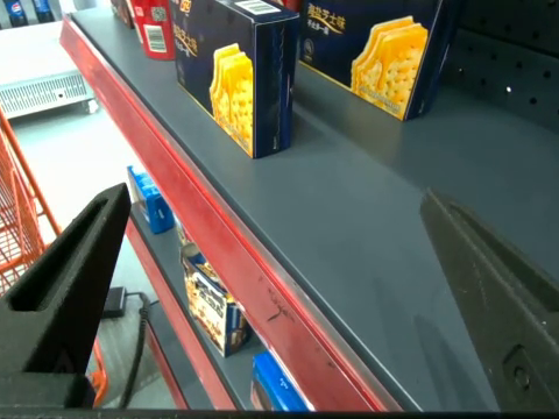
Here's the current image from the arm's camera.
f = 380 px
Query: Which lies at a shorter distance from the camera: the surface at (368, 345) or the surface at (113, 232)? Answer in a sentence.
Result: The surface at (113, 232) is nearer.
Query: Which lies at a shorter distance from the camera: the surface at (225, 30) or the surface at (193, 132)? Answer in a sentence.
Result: The surface at (225, 30) is nearer.
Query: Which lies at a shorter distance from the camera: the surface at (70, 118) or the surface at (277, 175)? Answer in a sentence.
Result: The surface at (277, 175) is nearer.
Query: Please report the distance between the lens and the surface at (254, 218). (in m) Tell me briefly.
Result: 0.248 m from the camera.
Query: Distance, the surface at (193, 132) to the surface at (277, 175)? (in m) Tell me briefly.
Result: approx 0.091 m
